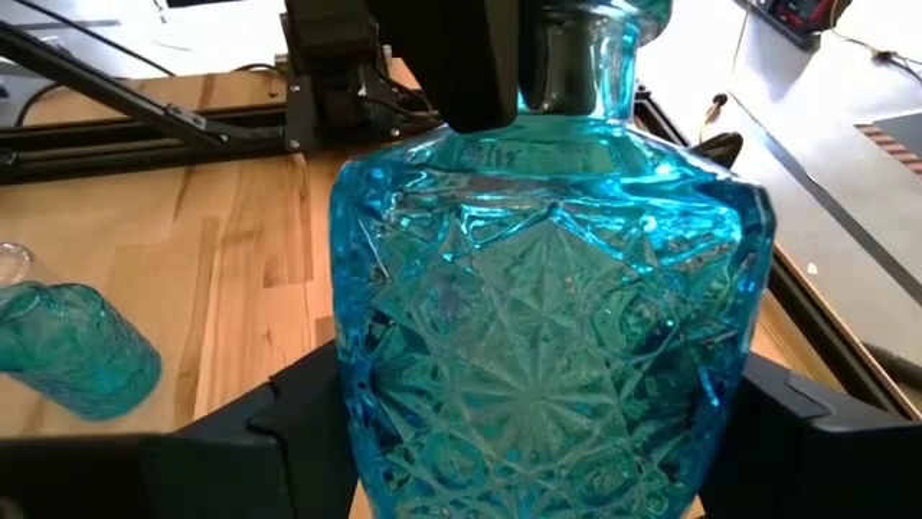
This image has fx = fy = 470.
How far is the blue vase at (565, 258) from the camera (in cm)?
7.1
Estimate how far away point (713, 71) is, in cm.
242.8
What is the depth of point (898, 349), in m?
1.41
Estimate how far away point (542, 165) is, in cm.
7.4
